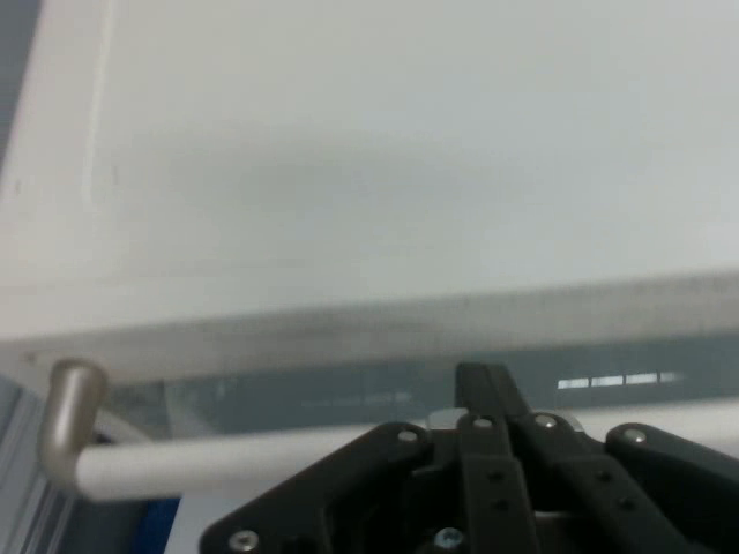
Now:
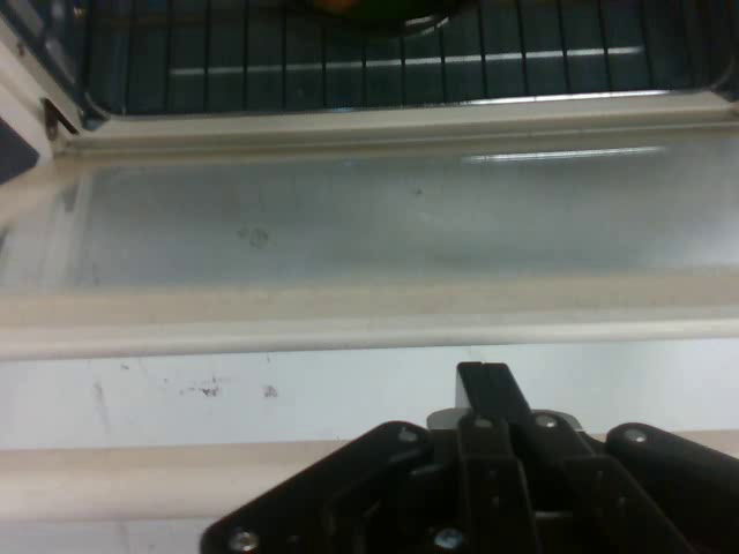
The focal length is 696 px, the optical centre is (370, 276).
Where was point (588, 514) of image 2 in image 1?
on the gripper
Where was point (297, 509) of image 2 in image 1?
on the gripper
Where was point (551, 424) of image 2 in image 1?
on the gripper
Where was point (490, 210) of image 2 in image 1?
hidden
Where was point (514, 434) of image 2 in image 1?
on the gripper
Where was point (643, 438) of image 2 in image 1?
on the gripper
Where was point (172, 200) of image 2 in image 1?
hidden
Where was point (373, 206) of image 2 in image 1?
hidden
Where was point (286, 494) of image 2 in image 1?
on the gripper
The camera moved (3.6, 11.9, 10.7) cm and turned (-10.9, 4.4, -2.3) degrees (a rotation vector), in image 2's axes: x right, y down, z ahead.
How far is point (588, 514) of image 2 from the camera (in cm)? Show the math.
In image 1: it moves with the camera, so can't triangulate
Depth by eye: about 10.3 cm
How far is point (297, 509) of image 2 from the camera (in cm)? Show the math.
In image 1: it moves with the camera, so can't triangulate
Depth by eye: about 10.8 cm
